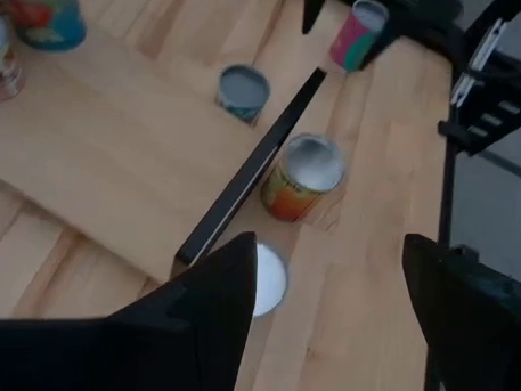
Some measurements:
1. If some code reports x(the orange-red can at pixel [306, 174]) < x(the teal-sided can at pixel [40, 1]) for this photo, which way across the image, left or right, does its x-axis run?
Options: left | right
left
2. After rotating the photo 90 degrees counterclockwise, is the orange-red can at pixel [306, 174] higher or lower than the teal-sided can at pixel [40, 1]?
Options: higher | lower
higher
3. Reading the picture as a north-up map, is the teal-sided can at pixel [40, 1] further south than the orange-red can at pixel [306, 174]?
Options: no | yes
no
